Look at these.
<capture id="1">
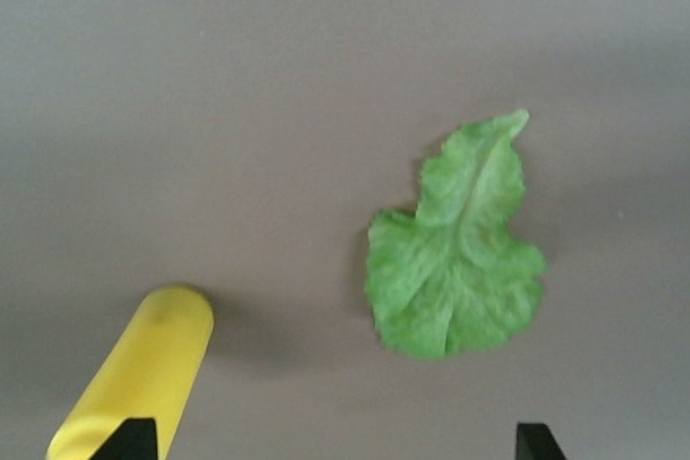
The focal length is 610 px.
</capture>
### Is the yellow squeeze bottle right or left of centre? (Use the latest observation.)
left

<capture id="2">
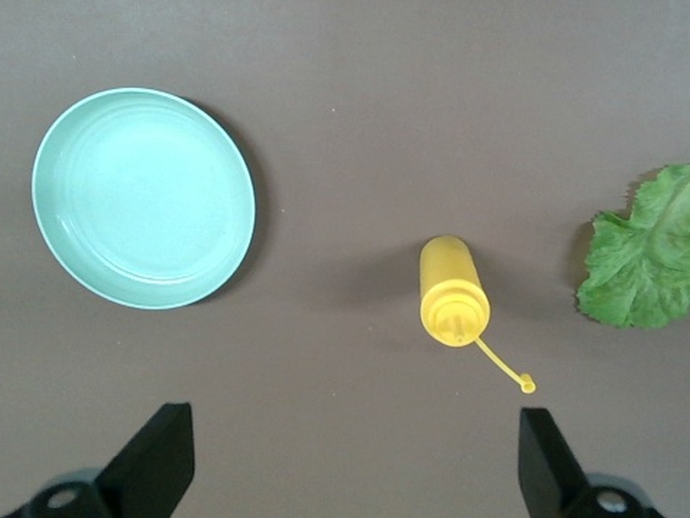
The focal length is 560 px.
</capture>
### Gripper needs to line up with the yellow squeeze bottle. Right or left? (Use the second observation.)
right

